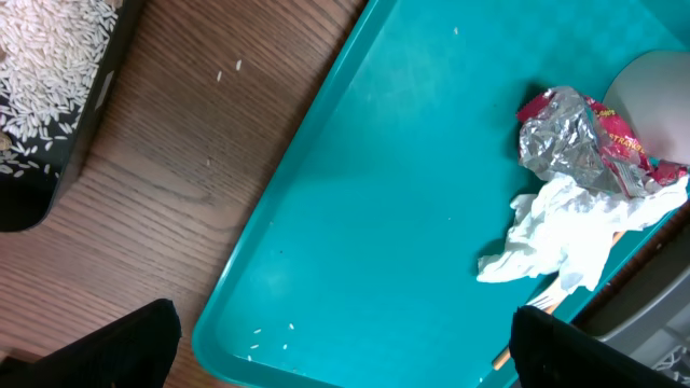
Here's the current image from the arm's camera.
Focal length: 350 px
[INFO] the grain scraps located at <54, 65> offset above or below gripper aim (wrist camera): up 5.2 cm
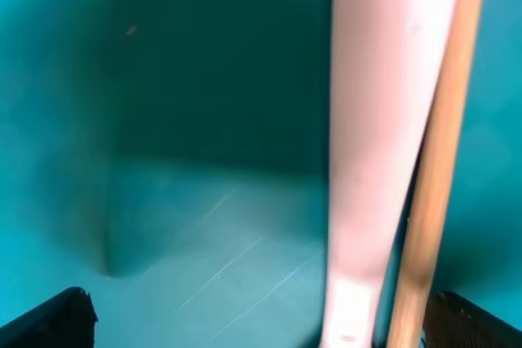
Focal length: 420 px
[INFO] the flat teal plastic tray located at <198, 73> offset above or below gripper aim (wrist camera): up 5.1 cm
